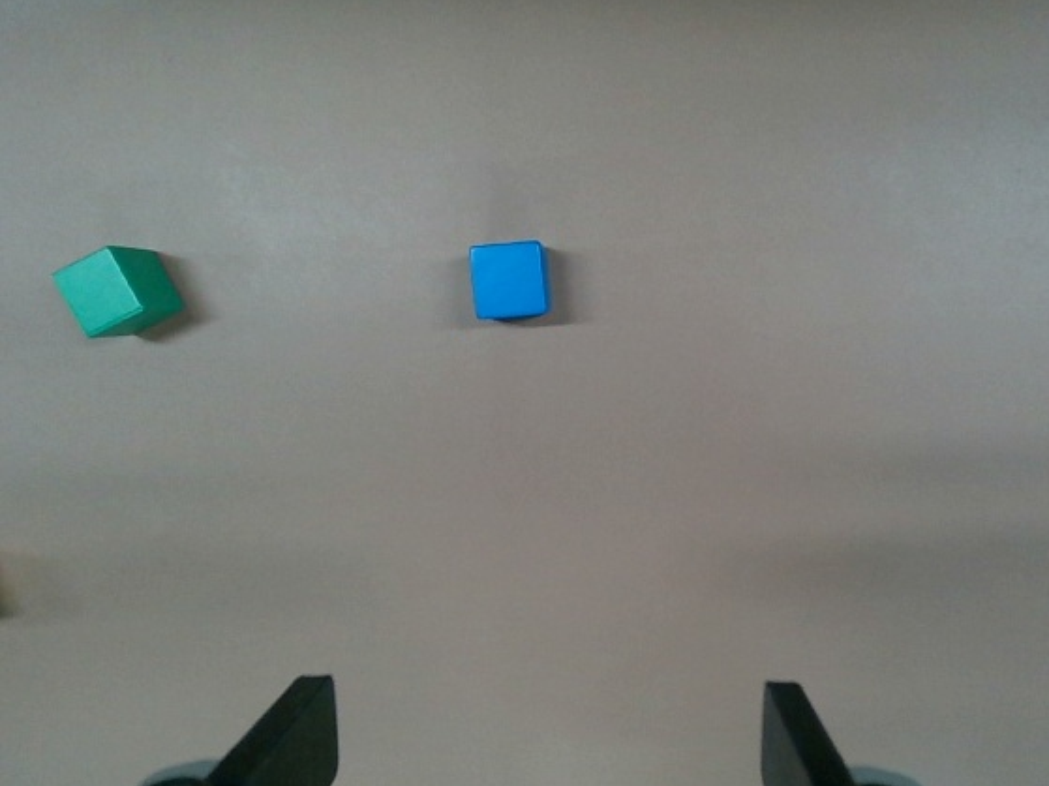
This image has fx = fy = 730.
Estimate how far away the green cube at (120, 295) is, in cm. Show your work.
Actual size ≈ 5.8 cm
Opposite edges: (99, 252), (138, 330)
Size in the image = √((138 - 99)² + (330 - 252)²) = 87 px
Distance from the camera = focal length · actual size / size in the image = 730 · 5.8 / 87 = 48.7 cm
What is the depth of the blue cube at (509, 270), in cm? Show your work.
Actual size ≈ 5.1 cm
Opposite edges: (506, 242), (514, 318)
Size in the image = √((514 - 506)² + (318 - 242)²) = 76 px
Distance from the camera = focal length · actual size / size in the image = 730 · 5.1 / 76 = 49.0 cm
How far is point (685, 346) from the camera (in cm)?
55.0
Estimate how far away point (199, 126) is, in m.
0.531
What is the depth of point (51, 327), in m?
0.560
